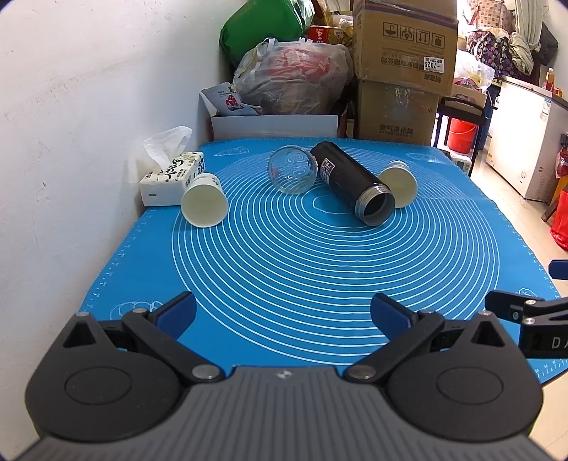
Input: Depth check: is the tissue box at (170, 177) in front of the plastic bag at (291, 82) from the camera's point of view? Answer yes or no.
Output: yes
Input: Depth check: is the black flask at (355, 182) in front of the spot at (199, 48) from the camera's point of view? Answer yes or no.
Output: yes
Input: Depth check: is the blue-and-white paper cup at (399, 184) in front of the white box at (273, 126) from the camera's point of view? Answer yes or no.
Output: yes
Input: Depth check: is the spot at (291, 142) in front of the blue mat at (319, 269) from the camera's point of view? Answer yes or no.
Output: no
